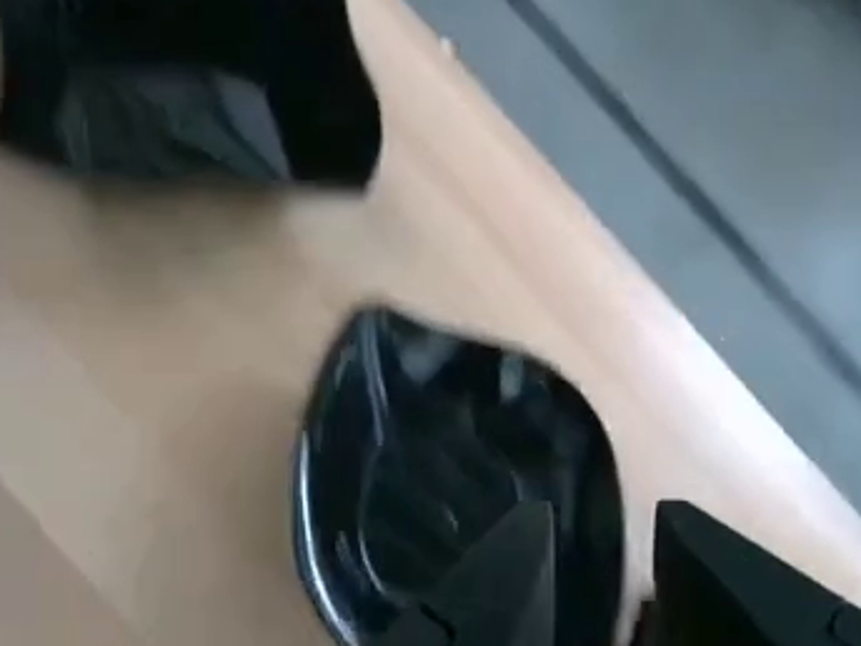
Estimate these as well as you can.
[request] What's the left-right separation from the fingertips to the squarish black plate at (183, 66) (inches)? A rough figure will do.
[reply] 4 in left
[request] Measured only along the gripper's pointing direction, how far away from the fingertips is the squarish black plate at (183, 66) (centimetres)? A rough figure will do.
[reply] 12 cm
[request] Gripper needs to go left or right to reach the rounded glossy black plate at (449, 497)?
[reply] left
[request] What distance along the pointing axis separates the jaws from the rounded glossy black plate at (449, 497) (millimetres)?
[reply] 77 mm
